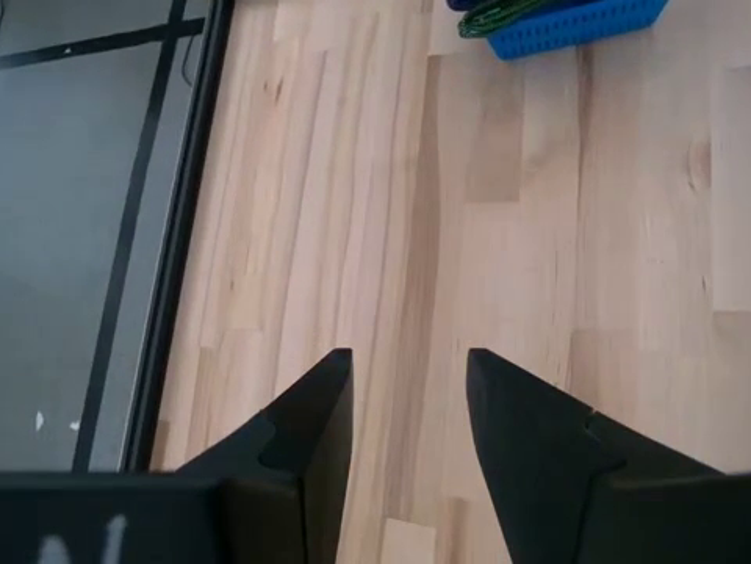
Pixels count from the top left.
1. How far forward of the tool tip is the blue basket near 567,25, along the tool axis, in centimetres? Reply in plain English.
Roughly 35.1 cm.
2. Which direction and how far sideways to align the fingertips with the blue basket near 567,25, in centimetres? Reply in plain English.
14.8 cm to the right, more or less.
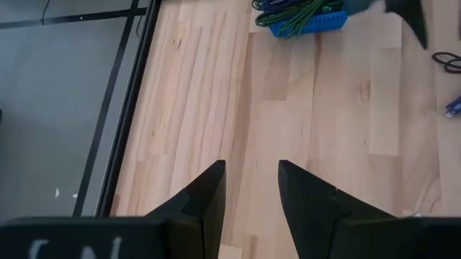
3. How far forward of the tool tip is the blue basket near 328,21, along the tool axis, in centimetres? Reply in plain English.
Roughly 35.1 cm.
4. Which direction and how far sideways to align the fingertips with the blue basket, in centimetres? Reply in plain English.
15.7 cm to the right, more or less.
